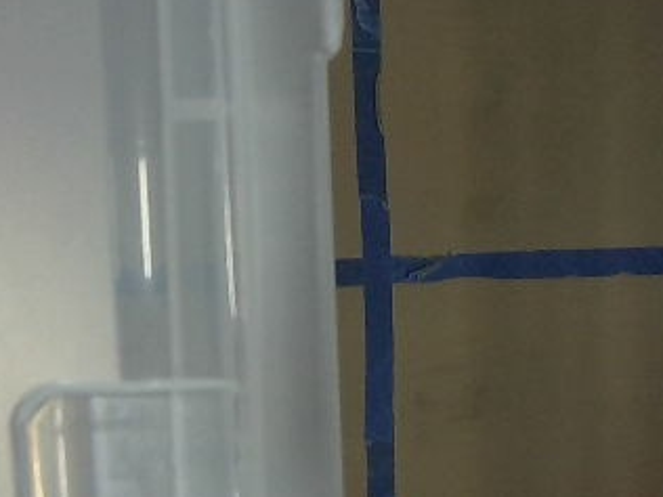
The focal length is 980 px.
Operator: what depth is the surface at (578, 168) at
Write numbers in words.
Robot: Three hundred thirty-five millimetres.
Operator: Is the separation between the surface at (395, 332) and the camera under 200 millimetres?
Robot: No.
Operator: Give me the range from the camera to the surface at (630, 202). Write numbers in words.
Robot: Three hundred thirty-seven millimetres.
